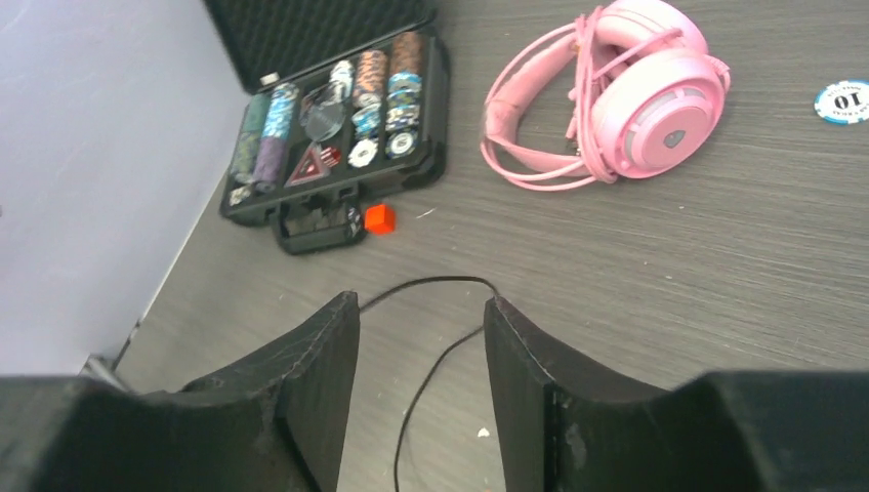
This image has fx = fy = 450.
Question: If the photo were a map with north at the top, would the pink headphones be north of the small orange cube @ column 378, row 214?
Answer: Yes.

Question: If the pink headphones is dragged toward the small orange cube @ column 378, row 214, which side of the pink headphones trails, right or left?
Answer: Right.

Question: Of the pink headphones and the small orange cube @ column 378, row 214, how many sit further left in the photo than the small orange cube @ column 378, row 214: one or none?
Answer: None.

